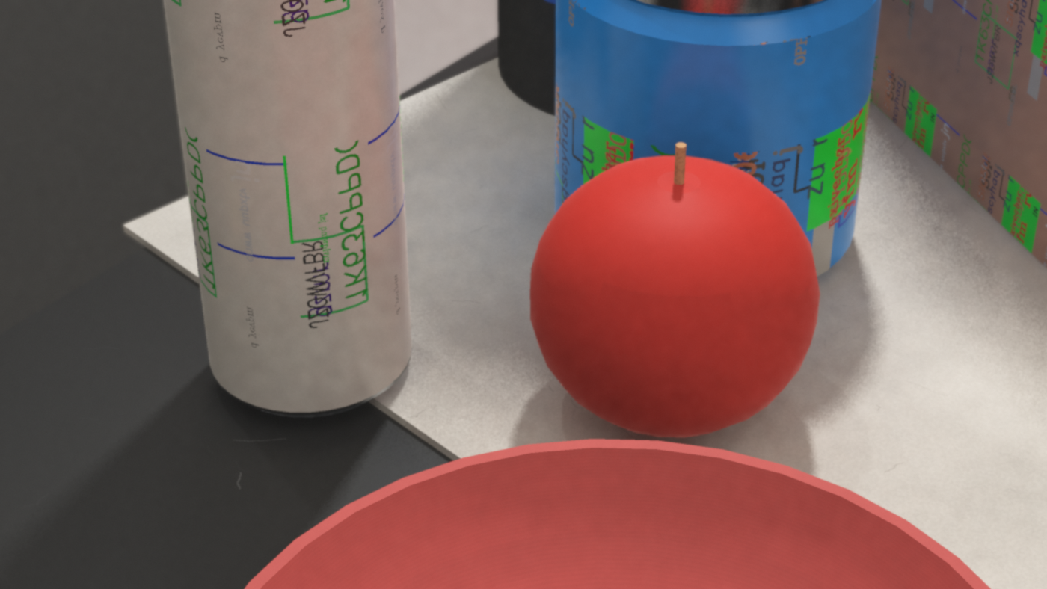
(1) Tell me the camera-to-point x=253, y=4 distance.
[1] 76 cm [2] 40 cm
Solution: 2
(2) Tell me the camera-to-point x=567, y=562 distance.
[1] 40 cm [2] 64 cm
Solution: 1
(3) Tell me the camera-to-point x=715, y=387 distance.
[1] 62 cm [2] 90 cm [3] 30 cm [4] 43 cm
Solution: 4
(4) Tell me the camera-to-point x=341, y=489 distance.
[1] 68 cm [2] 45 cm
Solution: 2
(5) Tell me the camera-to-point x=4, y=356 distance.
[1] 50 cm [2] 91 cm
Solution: 1
